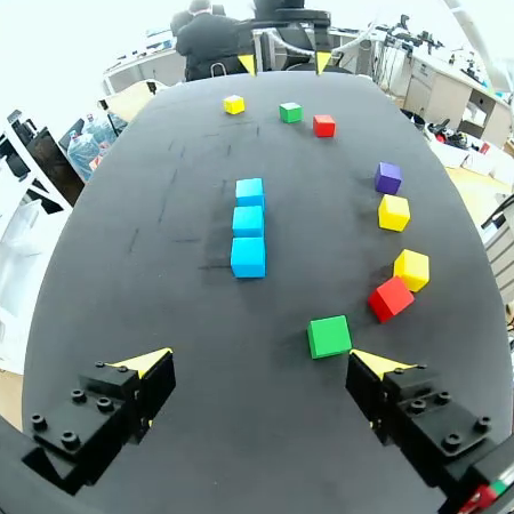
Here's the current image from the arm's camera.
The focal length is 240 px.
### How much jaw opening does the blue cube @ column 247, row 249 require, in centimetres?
Approx. 3 centimetres.

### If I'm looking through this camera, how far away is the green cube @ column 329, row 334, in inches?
Approx. 7 inches.

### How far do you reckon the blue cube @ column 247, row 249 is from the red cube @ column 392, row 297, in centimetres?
Approx. 14 centimetres.

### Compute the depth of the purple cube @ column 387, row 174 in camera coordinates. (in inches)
Approx. 10 inches.

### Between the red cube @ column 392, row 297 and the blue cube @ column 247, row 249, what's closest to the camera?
The red cube.

